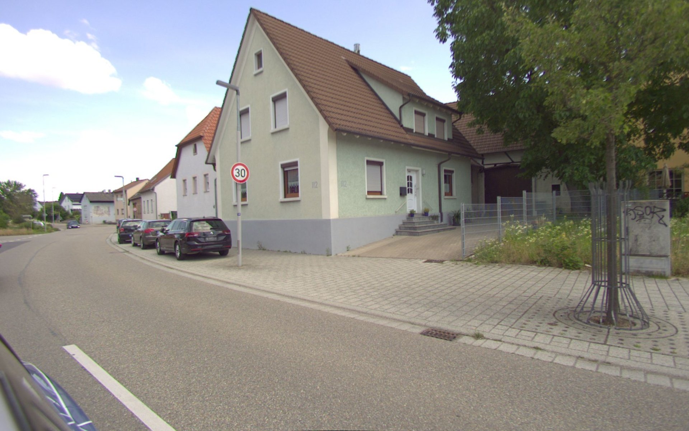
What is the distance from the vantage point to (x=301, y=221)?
13425mm

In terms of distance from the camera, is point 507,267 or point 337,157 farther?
point 337,157

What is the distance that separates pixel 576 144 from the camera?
16009mm

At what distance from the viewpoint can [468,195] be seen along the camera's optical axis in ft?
66.3

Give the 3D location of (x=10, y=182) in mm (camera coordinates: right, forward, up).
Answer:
(-72388, 78790, 6769)

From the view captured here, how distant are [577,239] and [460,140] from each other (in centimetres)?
1125

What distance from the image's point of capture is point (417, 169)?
16586mm

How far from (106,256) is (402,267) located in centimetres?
1257

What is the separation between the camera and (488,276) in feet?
25.1

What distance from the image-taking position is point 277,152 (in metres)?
14.4

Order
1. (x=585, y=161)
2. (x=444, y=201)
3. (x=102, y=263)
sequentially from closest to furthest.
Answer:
(x=102, y=263), (x=585, y=161), (x=444, y=201)

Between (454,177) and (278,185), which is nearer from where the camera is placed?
(278,185)

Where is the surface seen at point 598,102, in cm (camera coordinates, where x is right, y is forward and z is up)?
(291, 402, 122)

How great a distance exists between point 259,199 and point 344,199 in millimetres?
4463

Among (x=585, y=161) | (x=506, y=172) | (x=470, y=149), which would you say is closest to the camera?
(x=585, y=161)

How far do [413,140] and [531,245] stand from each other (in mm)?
7505

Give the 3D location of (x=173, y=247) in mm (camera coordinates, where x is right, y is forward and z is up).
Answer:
(-6000, 13008, -1176)

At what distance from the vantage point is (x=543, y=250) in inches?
351

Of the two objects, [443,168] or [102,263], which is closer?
[102,263]

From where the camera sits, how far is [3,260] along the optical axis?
13.8 metres

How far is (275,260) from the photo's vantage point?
11.2m

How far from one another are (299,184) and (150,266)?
223 inches

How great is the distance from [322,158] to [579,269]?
8125 mm
